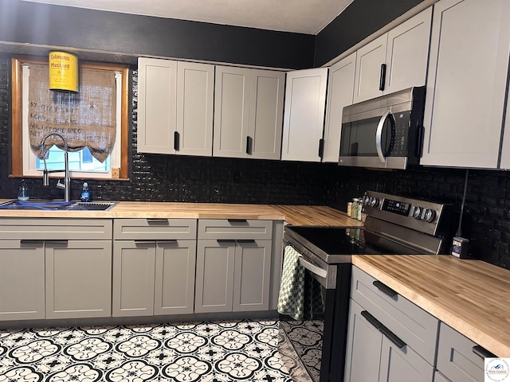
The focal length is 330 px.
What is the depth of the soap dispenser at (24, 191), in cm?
278.7
